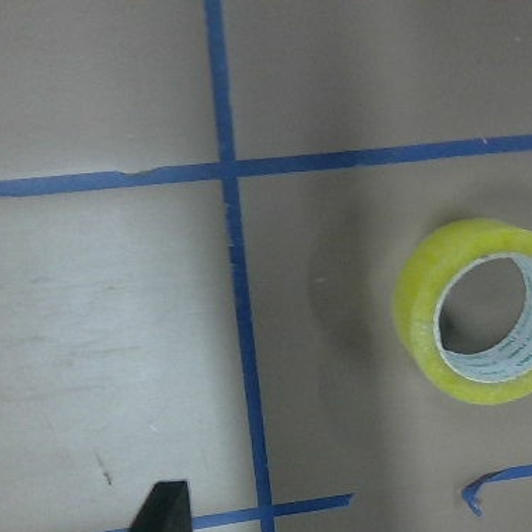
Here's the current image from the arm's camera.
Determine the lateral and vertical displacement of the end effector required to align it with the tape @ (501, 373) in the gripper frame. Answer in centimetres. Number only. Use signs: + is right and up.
(+8.5, -3.8)
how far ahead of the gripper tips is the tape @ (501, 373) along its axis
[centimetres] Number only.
25.5
